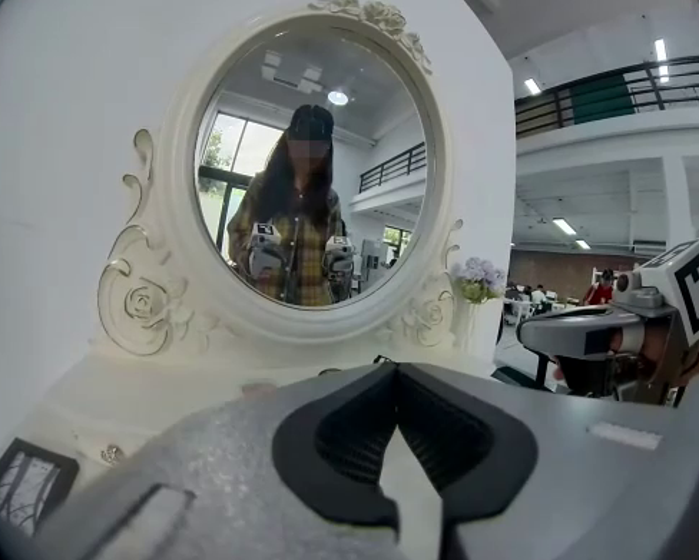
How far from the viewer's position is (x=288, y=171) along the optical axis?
13.45 inches

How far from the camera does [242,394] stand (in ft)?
0.875

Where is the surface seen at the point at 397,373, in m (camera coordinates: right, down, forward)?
(0.022, 0.046, 0.099)

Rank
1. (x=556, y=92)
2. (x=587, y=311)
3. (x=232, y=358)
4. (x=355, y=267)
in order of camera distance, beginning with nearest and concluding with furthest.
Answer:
1. (x=587, y=311)
2. (x=232, y=358)
3. (x=355, y=267)
4. (x=556, y=92)

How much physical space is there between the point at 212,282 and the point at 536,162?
3.099 m

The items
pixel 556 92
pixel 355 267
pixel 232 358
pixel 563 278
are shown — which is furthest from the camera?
pixel 563 278

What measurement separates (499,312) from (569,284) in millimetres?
5309

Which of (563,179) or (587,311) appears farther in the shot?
(563,179)

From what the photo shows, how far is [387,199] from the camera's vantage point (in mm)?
416

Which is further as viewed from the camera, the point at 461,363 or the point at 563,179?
the point at 563,179

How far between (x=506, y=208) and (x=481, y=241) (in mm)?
221

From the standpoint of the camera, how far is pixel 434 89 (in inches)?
13.82

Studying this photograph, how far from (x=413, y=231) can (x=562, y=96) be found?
344.9cm

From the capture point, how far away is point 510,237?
24.14 inches

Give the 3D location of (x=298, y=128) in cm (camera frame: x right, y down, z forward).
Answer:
(-10.1, -26.4, 33.2)

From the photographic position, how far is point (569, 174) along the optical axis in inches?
59.32

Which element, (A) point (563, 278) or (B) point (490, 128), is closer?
(B) point (490, 128)

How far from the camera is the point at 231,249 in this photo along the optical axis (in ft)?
1.061

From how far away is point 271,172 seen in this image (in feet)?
1.088

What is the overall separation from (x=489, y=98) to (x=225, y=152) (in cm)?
79.9

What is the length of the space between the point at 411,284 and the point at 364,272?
0.315 ft

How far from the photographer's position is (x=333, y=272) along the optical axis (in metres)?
0.394

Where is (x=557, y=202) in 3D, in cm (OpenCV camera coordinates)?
(359.1, -130.9, 251.4)
